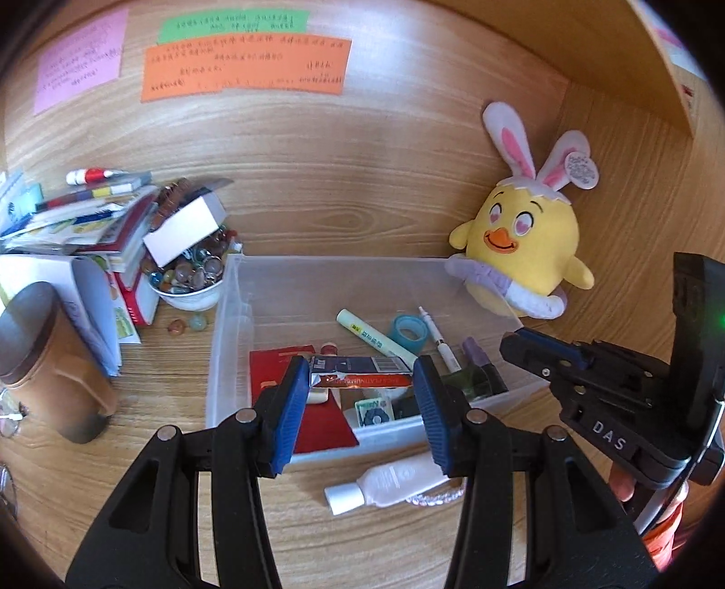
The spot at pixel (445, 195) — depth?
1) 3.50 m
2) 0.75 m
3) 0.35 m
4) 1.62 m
3)

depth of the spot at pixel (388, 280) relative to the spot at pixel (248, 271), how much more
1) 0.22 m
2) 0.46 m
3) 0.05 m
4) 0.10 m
3)

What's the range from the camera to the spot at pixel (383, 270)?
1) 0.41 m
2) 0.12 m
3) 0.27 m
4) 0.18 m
3)

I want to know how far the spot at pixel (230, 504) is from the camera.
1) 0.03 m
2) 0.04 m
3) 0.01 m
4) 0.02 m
2)

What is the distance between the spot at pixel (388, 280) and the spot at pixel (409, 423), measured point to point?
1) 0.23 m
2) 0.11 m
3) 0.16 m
3)

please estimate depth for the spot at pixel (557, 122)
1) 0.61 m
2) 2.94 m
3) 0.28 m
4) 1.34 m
3)

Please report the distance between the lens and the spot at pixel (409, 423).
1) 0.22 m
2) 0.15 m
2)

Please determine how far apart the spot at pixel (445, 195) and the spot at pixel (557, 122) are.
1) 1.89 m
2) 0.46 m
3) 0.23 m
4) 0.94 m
3)

